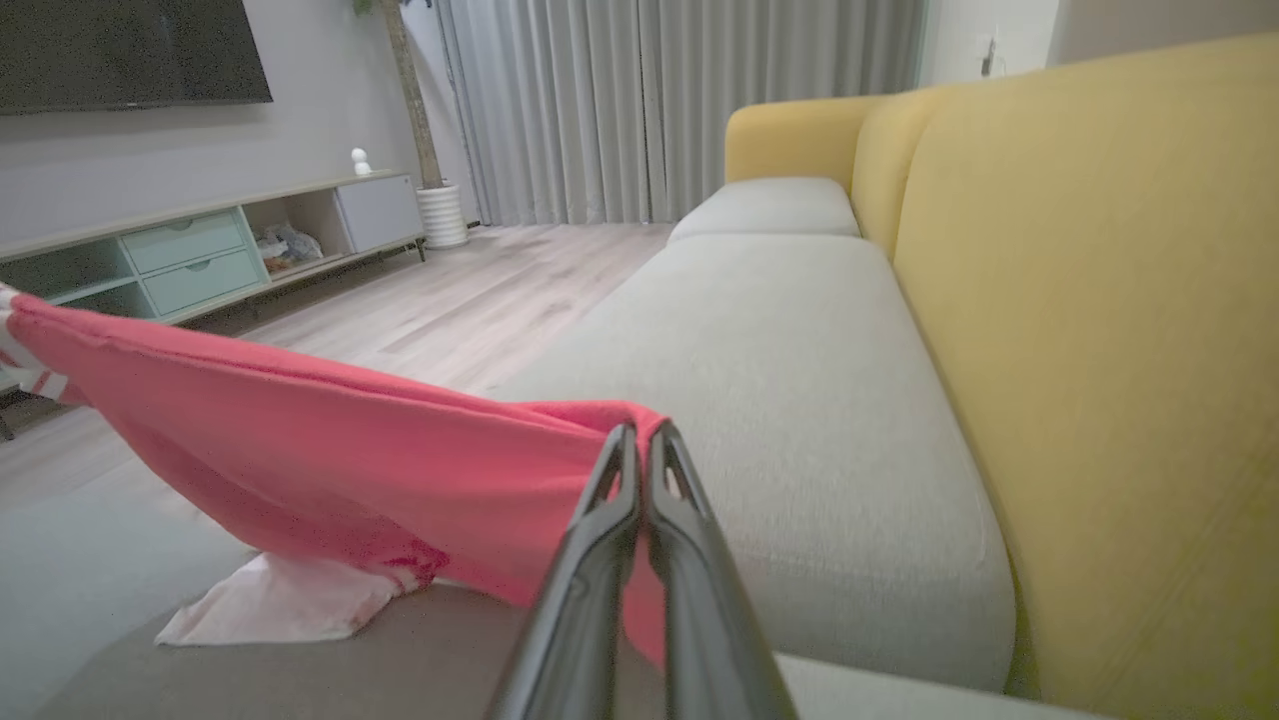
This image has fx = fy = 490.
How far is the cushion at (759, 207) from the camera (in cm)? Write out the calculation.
Real size ≈ 51.1 cm
Edge pixels: (694, 210), (850, 205)
Size in pixels = sqrt((850 - 694)^2 + (210 - 205)^2) = 156 px
Distance from the camera = focal length * real size / size in pixels = 490 * 51.1 / 156 = 160.5 cm
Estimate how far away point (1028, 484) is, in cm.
39.7
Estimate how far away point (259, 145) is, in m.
2.199
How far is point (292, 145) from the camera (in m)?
2.346
